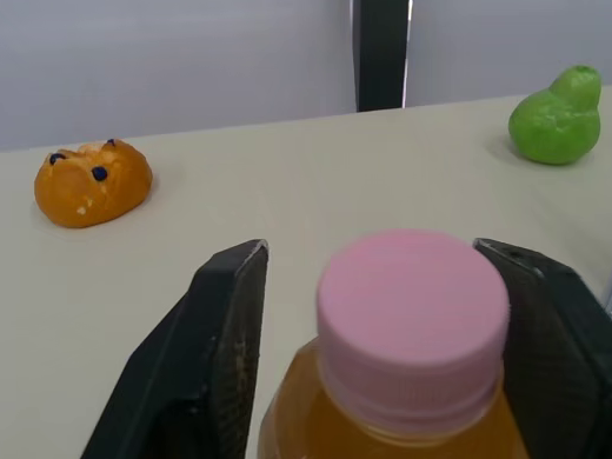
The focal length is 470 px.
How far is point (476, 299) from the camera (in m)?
0.07
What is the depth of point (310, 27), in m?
0.62
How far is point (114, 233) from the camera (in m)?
0.35
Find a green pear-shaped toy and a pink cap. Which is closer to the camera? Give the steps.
Green pear-shaped toy: pixel (554, 124), depth ≈ 39.3 cm
Pink cap: pixel (413, 304), depth ≈ 6.7 cm
Compare the depths: 6.7 < 39.3
Closer: pink cap
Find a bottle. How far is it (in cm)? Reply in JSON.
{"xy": [390, 404], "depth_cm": 6.5}
